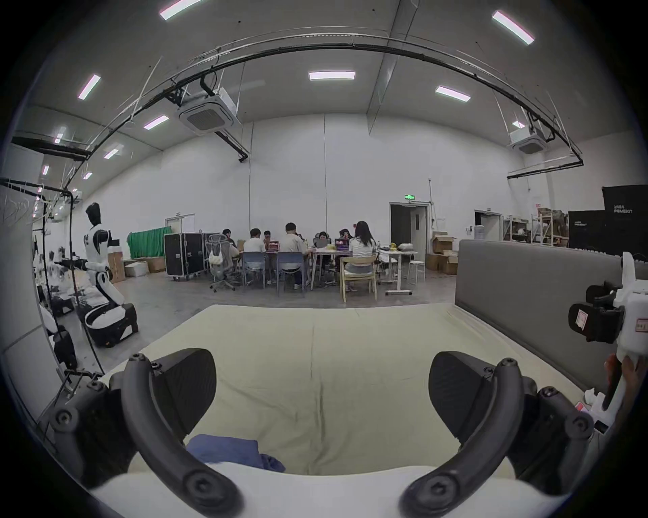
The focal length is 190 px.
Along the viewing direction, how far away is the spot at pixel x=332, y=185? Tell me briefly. The spot at pixel x=332, y=185 is at a depth of 5825mm.
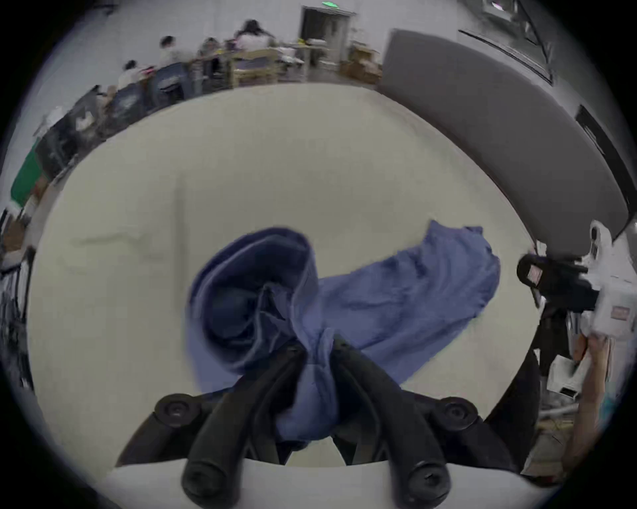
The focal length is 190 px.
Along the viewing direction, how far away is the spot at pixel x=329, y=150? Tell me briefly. The spot at pixel x=329, y=150 is at a depth of 390mm.
